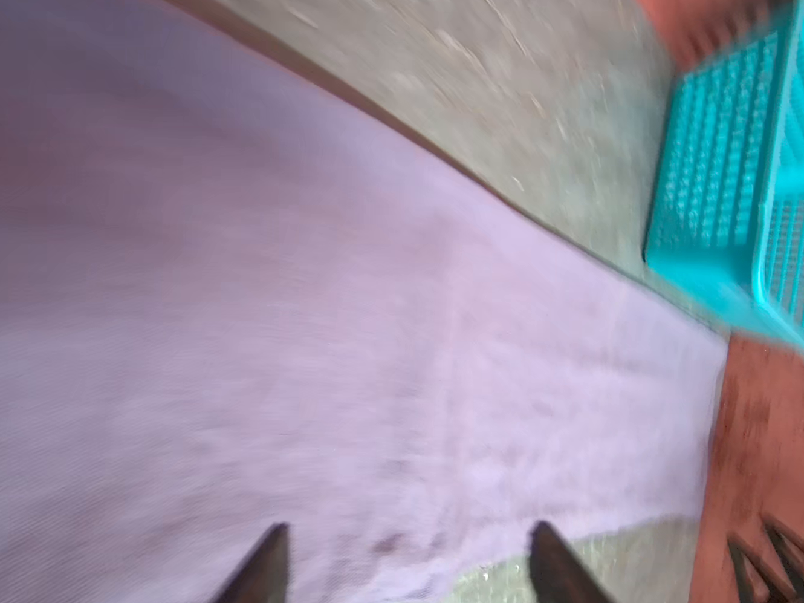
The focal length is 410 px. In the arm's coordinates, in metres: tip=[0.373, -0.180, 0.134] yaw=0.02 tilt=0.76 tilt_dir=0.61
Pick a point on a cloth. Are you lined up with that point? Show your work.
Cloth: at (194, 320)
Going straight down, the gripper lands at: (251, 413)
Error right in the image ≈ -0.022 m
Error up in the image ≈ 0.041 m
Image right, in the arm's axes = (cos(yaw), sin(yaw)) = (cos(0.02), sin(0.02)) = (1.000, 0.020)
Image up, in the arm's axes = (-sin(yaw), cos(yaw)) = (-0.020, 1.000)
Move = error right · image right + error up · image up = -0.022 · (1.000, 0.020) + 0.041 · (-0.020, 1.000) = (-0.023, 0.041) m
New position = tip + move = (0.373, -0.180) + (-0.023, 0.041) = (0.350, -0.139) m
Length of the move = √((-0.023)² + 0.041²) = 0.047 m
Lined up (within 0.02 m)? 0.047 ≥ 0.02, so no
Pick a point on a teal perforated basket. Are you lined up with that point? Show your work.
Teal perforated basket: at (755, 178)
Going straight down, the gripper lands at: (251, 413)
Error right in the image ≈ 0.372 m
Error up in the image ≈ 0.133 m
Image right, in the arm's axes = (cos(yaw), sin(yaw)) = (cos(0.02), sin(0.02)) = (1.000, 0.020)
Image up, in the arm's axes = (-sin(yaw), cos(yaw)) = (-0.020, 1.000)
Move = error right · image right + error up · image up = 0.372 · (1.000, 0.020) + 0.133 · (-0.020, 1.000) = (0.369, 0.140) m
New position = tip + move = (0.373, -0.180) + (0.369, 0.140) = (0.742, -0.040) m
Length of the move = √(0.369² + 0.140²) = 0.395 m
Lined up (within 0.02 m)? 0.395 ≥ 0.02, so no
